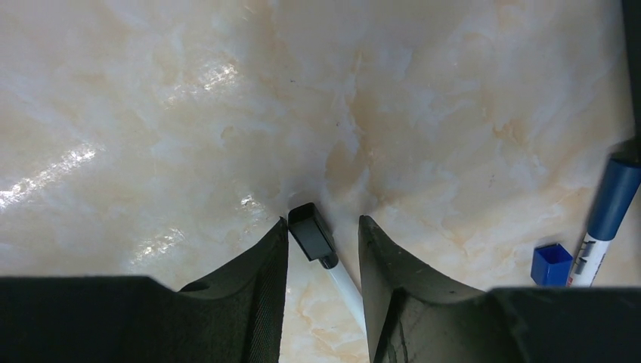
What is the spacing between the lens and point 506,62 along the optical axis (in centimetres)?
12.0

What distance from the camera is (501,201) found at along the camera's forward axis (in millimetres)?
154

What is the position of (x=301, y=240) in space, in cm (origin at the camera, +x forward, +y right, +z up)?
(14.2, -1.0, -2.6)

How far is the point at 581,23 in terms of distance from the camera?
0.11 m

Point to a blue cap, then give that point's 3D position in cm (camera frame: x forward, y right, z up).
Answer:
[551,264], at (16.2, 11.3, -4.1)

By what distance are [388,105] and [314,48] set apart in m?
0.04

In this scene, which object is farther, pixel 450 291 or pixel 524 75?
pixel 524 75

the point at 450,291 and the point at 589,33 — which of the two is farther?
the point at 589,33

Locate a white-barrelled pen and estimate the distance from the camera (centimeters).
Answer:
(311, 231), 13.9 centimeters

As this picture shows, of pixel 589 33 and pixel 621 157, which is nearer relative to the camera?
pixel 589 33

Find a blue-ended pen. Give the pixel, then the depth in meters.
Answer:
[608,208], 0.149 meters

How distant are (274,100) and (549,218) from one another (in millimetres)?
145

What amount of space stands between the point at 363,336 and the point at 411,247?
7.4cm

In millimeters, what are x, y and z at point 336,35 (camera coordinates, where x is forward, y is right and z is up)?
(111, 4, 50)

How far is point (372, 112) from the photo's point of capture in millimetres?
126

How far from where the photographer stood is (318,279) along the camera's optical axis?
0.17 meters

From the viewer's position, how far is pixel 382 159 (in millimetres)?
137

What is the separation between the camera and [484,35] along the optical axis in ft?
0.38

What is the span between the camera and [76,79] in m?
0.11

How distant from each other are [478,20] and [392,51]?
0.03 m
